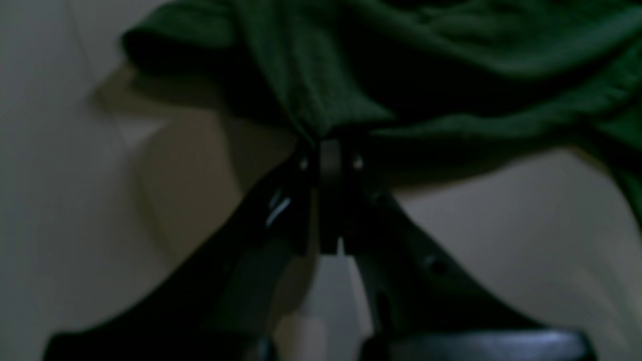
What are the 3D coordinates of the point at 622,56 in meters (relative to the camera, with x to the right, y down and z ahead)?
(0.173, -0.074, 0.155)

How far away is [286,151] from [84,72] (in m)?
0.097

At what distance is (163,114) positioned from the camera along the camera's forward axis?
12.4 cm

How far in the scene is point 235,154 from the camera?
4.96 inches

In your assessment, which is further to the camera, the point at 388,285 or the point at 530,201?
the point at 530,201

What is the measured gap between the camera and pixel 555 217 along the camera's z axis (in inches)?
5.55

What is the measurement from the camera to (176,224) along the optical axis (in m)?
0.114

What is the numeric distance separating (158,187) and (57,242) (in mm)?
41

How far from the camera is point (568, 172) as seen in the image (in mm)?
148

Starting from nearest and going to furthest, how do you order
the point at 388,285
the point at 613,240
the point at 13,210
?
1. the point at 388,285
2. the point at 13,210
3. the point at 613,240

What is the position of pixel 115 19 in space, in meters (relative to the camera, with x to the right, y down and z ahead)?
(-0.102, -0.079, 0.129)

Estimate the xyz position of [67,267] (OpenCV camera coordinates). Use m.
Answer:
(-0.100, 0.033, 0.104)

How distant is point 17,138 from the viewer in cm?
11.1

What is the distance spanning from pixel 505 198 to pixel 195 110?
16.0 centimetres

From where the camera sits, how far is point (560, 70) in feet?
0.470

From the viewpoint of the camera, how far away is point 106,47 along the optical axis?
12.6cm

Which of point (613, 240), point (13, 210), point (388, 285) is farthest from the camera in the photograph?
point (613, 240)

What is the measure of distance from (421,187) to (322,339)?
0.267 ft

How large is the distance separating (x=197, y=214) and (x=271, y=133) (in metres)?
0.048

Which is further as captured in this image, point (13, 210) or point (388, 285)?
point (13, 210)

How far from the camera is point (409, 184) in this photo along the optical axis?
5.19 inches

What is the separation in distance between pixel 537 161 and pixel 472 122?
0.047 metres
